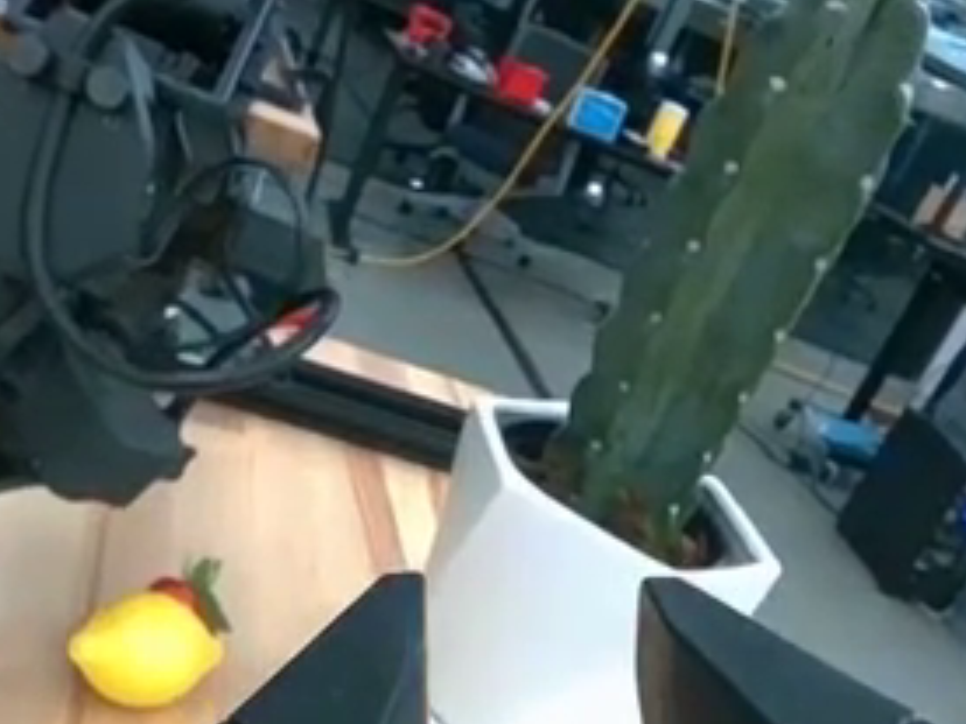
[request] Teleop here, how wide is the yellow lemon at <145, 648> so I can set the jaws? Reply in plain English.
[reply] Measured across, the yellow lemon at <145, 648> comes to 4.5cm.
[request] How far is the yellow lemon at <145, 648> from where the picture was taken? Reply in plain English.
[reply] Along the camera's viewing axis, the yellow lemon at <145, 648> is 42.9cm out.
